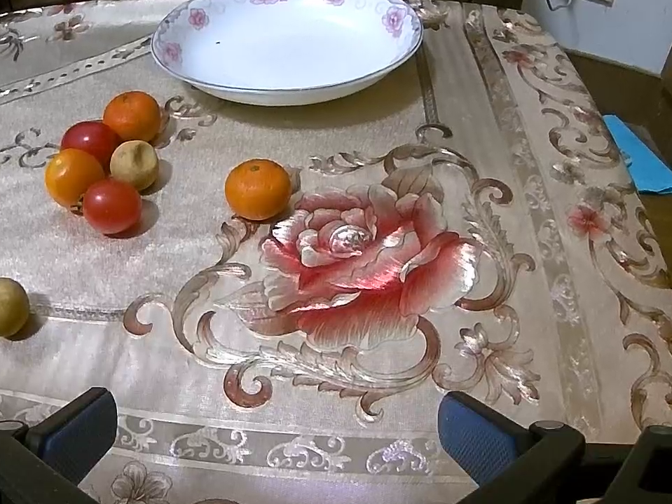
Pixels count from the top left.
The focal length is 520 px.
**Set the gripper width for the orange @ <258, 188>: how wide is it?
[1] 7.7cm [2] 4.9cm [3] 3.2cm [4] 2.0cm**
[3] 3.2cm

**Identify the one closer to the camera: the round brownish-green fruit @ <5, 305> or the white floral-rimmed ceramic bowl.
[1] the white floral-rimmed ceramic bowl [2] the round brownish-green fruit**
[2] the round brownish-green fruit

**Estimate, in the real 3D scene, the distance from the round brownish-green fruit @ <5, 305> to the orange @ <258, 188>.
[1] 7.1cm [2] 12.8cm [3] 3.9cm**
[2] 12.8cm

